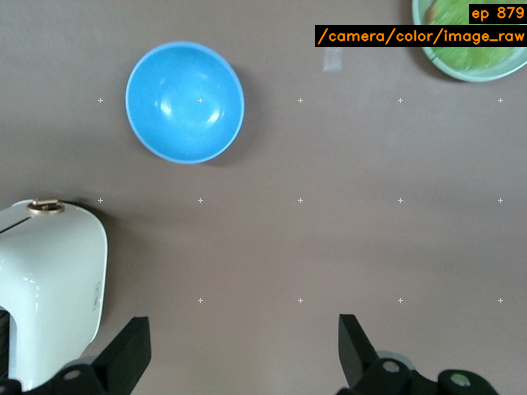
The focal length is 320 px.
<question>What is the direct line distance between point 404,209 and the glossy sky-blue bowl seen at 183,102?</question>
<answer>0.350 m</answer>
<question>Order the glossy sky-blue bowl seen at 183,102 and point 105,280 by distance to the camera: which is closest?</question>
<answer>The glossy sky-blue bowl seen at 183,102</answer>
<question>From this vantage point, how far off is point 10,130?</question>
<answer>0.411 m</answer>
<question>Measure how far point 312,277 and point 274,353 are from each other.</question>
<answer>0.151 m</answer>
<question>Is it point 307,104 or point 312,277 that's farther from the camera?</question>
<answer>Point 312,277</answer>
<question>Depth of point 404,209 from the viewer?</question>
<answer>0.479 m</answer>
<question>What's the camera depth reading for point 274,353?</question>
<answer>0.532 m</answer>
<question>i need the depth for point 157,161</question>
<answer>0.436 m</answer>
